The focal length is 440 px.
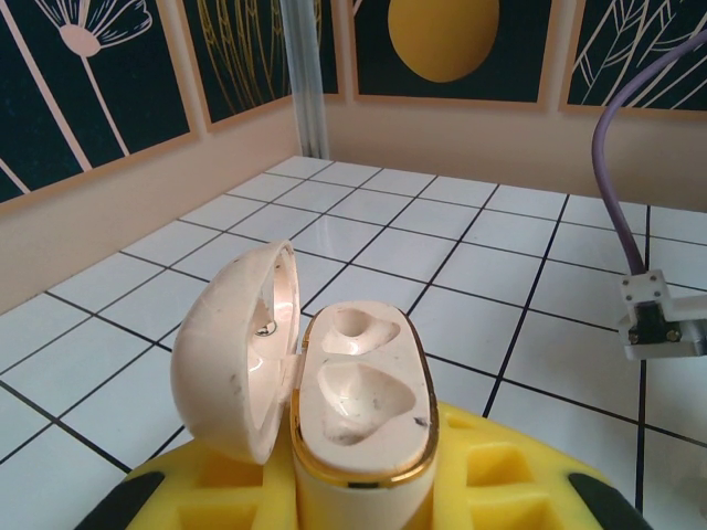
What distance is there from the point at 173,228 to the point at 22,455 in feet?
1.182

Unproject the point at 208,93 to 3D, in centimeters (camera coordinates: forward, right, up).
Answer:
(65.1, -21.4, 26.1)

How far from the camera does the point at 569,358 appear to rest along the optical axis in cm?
36.6

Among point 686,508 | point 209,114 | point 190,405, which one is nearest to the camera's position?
point 190,405

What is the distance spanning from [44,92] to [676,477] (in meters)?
0.655

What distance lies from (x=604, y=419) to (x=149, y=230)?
579mm

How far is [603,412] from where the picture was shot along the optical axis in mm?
319

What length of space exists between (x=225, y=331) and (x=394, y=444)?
0.094 ft

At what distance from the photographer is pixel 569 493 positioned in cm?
6.0

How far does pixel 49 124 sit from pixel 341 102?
49.0cm

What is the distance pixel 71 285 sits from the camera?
0.515 m

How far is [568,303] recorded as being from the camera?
42.7 cm

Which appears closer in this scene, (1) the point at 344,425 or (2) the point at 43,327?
(1) the point at 344,425

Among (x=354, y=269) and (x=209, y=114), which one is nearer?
(x=354, y=269)

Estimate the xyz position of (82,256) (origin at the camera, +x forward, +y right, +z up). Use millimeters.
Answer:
(539, -335, 13)

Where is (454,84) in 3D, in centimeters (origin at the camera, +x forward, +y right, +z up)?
(70.2, 16.7, 29.5)

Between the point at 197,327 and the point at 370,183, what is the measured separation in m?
0.669

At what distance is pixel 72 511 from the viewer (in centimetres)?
28.4

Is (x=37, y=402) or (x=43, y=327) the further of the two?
(x=43, y=327)

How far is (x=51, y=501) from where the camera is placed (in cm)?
29.1

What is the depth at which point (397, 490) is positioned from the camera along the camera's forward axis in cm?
5.8

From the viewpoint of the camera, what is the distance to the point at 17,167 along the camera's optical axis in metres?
0.459

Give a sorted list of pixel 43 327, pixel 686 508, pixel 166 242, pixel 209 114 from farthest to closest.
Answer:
1. pixel 209 114
2. pixel 166 242
3. pixel 43 327
4. pixel 686 508
